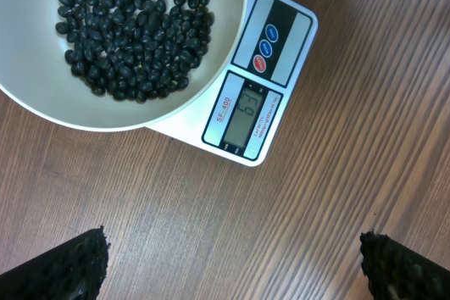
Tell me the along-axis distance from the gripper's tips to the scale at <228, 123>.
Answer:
164 mm
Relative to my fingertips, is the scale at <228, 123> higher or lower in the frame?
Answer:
higher
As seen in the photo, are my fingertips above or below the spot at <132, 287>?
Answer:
above
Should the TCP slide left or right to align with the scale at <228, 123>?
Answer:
left
